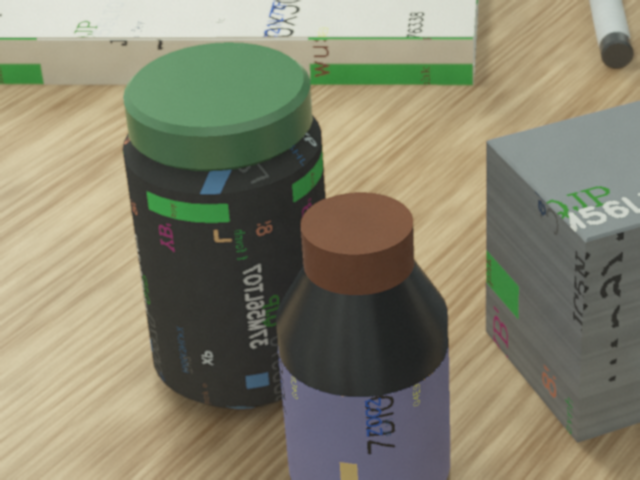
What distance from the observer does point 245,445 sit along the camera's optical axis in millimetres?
512

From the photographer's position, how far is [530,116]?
672mm

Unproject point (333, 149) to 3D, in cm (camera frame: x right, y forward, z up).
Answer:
(0.5, 65.9, 3.7)

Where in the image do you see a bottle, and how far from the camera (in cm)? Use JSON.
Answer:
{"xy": [364, 349], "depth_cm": 43.0}

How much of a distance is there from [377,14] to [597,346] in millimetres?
263

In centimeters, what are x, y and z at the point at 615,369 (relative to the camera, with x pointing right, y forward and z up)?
(8.9, 49.3, -3.9)

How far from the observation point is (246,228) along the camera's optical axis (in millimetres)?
482

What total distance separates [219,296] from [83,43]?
245 mm

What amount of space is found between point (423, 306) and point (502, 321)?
10.4 centimetres

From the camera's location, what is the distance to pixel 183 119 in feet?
1.544

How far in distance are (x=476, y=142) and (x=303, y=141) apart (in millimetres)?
182

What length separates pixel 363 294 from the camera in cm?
42.8

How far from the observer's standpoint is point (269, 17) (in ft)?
2.329

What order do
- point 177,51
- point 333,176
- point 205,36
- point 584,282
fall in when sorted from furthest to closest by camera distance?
1. point 205,36
2. point 333,176
3. point 177,51
4. point 584,282

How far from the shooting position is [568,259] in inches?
18.71

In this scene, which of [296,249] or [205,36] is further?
[205,36]

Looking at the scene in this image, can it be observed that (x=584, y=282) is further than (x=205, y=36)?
No

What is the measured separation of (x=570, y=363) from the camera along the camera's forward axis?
1.617ft
